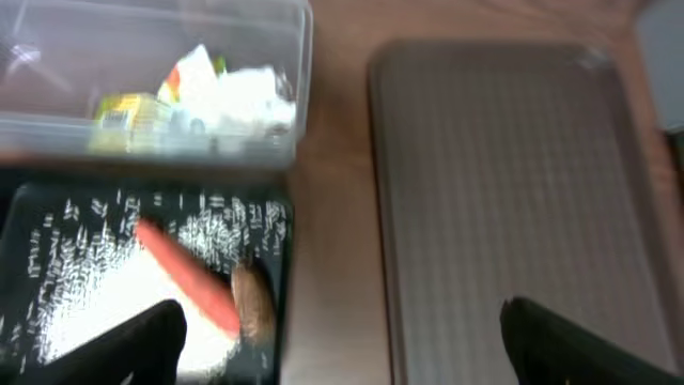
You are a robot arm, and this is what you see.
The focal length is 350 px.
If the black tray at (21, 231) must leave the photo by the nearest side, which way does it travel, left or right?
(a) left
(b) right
a
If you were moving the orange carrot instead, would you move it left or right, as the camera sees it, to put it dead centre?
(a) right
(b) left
a
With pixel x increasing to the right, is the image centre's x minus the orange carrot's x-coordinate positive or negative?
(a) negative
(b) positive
b
